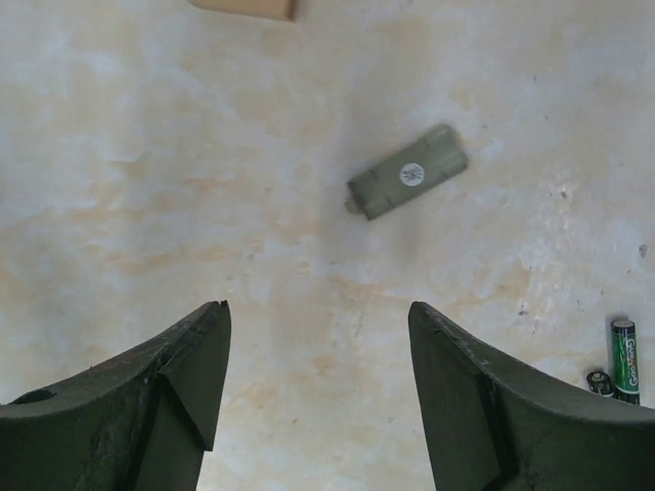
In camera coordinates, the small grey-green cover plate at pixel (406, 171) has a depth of 217 millimeters.
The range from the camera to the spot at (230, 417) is 278 millimeters.
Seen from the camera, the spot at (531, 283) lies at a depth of 217 millimeters.
